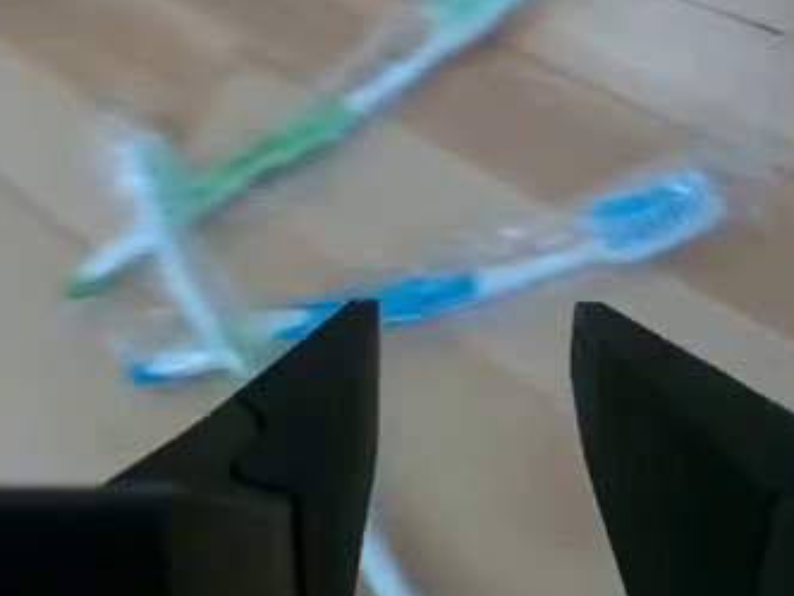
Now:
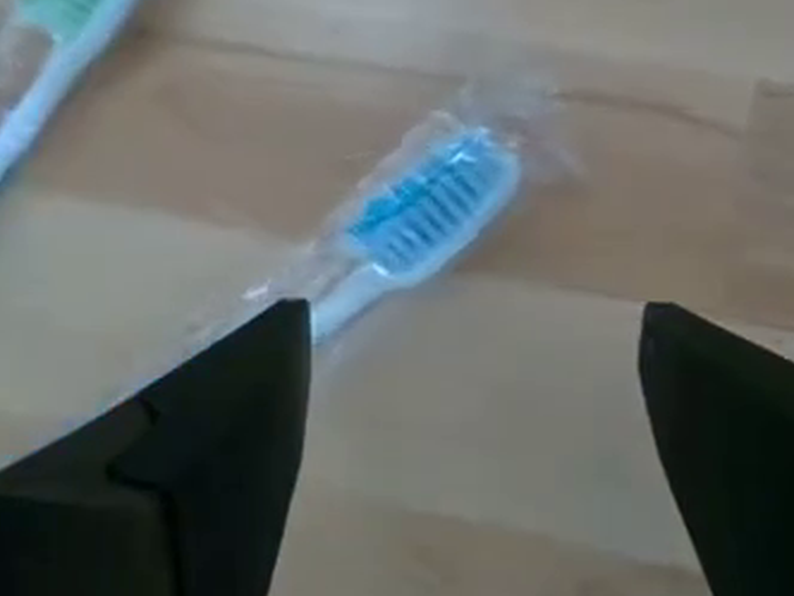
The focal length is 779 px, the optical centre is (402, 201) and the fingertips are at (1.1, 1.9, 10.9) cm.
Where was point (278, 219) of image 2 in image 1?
[544, 189]
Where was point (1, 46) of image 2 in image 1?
[405, 25]
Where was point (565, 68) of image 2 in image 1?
[783, 150]
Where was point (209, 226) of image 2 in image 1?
[497, 179]
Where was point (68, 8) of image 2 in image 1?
[454, 12]
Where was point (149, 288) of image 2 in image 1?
[446, 206]
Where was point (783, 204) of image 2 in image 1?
out of view
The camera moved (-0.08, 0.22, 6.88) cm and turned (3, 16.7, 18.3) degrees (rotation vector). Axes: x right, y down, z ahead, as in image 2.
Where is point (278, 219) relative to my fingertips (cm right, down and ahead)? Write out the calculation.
In image 1: (544, 189)
Lens distortion: small
Without the rotation = (544, 189) rotated by (-3, -16.7, -18.3) degrees = (314, 222)
Parallax in x = 314 − 278 = 36 px
Pixels from centre = 314 − 402 = -88 px
Depth = (focal length × move right − pixels from centre × move ahead) / parallax = (779 × (-0.08) − (-88) × 6.88) / 36 = (-62.32 − (-605.44)) / 36 = 543.12 / 36 = 15.1 cm
Right of the camera = (x − centre x) × depth / focal length = (278 − 402) × 15.1 / 779 = -2.4 cm
Down from the camera = (y − centre y) × depth / focal length = (219 − 201) × 15.1 / 779 = 0.3 cm
From the fingertips = (right, down, depth) − fingertips = (-2.4, 0.3, 15.1) − (1.1, 1.9, 10.9) = (-3.5, -1.6, 4.2) cm
Between the fingers? no
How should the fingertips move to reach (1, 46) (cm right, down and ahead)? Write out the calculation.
In image 1: (405, 25)
Lens distortion: small
Without the rotation = (405, 25) rotated by (-3, -16.7, -18.3) degrees = (124, 104)
Parallax in x = 124 − 1 = 123 px
Pixels from centre = 124 − 402 = -278 px
Depth = (focal length × move right − pixels from centre × move ahead) / parallax = (779 × (-0.08) − (-278) × 6.88) / 123 = (-62.32 − (-1912.64)) / 123 = 1850.32 / 123 = 15.0 cm
Right of the camera = (x − centre x) × depth / focal length = (1 − 402) × 15.0 / 779 = -7.7 cm
Down from the camera = (y − centre y) × depth / focal length = (46 − 201) × 15.0 / 779 = -3.0 cm
From the fingertips = (right, down, depth) − fingertips = (-7.7, -3.0, 15.0) − (1.1, 1.9, 10.9) = (-8.8, -4.9, 4.1) cm
Between the fingers? no
